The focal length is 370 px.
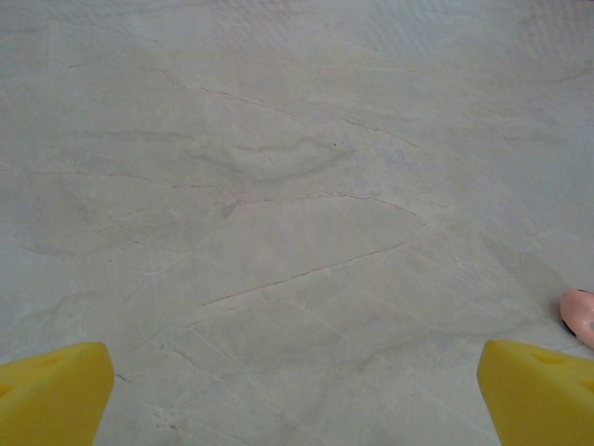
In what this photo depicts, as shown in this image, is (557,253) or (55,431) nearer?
(55,431)

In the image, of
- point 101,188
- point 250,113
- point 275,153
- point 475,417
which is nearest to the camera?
point 475,417

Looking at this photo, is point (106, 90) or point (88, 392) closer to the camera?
point (88, 392)

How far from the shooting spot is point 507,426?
0.085 metres

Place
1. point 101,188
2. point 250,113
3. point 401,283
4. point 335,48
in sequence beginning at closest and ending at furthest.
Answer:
1. point 401,283
2. point 101,188
3. point 250,113
4. point 335,48

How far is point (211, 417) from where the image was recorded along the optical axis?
13.2 cm

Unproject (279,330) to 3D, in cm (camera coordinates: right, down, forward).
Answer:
(-0.5, 4.4, 15.3)

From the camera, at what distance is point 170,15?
31.4 cm

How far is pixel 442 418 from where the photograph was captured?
0.445 ft

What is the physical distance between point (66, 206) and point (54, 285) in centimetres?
4.6

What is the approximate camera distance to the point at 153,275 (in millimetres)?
165

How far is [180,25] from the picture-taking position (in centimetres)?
30.4

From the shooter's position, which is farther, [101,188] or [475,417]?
[101,188]

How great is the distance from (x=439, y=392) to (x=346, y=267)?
0.209 feet

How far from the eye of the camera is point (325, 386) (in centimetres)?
14.1

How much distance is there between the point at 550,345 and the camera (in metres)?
0.154

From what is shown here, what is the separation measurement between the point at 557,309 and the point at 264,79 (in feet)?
0.733

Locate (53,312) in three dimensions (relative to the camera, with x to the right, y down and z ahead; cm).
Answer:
(-10.1, 3.7, 15.2)

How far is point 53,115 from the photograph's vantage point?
0.745 feet

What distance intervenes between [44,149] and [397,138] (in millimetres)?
212

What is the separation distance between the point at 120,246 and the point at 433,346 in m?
0.148

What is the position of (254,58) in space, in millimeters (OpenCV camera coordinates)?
(-28, -127, 278)

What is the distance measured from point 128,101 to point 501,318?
0.249m
